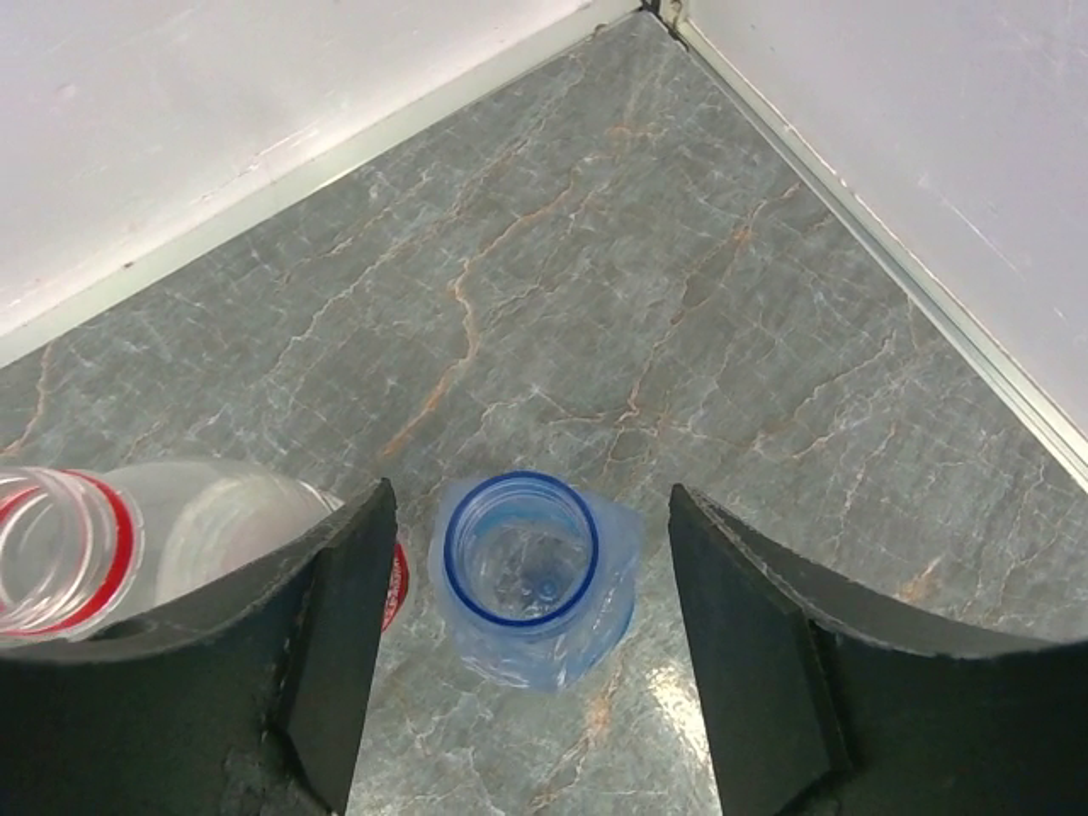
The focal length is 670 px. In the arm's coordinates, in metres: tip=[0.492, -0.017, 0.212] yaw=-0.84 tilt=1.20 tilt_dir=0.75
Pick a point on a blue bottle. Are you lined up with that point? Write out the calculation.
Blue bottle: pixel (534, 556)
Going straight down, the gripper lands at: (558, 576)
Error right in the picture ≈ -0.012 m
Error up in the picture ≈ 0.009 m
Picture right, in the arm's axes = (cos(yaw), sin(yaw)) = (cos(-0.84), sin(-0.84)) = (0.667, -0.745)
Picture up, in the arm's axes = (-sin(yaw), cos(yaw)) = (0.745, 0.667)
Move = error right × picture right + error up × picture up = -0.012 × (0.667, -0.745) + 0.009 × (0.745, 0.667) = (-0.001, 0.015) m
Target = tip + move = (0.492, -0.017) + (-0.001, 0.015) = (0.491, -0.002) m
Length of the move = √((-0.001)² + 0.015²) = 0.015 m
Lined up (within 0.02 m)? 0.015 < 0.02, so yes
